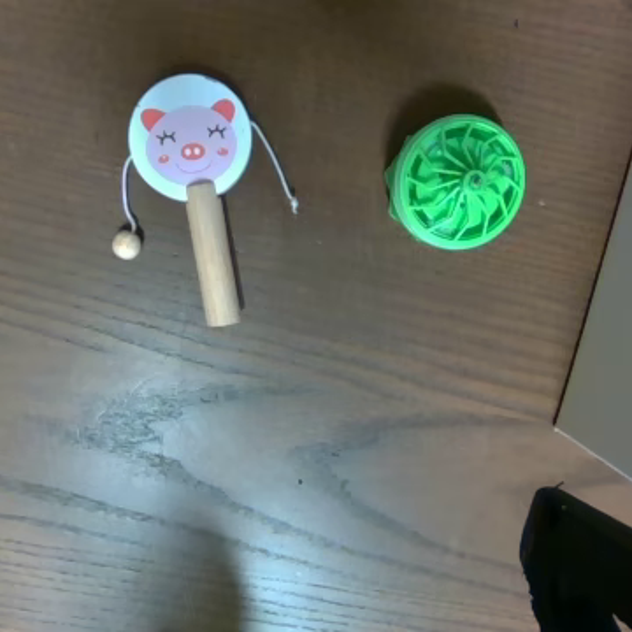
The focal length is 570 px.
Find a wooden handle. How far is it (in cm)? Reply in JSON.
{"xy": [206, 204], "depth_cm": 23.1}
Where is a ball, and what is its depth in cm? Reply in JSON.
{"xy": [127, 243], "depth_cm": 23.9}
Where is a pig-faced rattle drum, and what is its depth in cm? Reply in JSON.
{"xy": [190, 123], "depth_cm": 22.8}
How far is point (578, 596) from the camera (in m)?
0.080
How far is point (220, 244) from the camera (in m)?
0.234
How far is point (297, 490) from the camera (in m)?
0.270
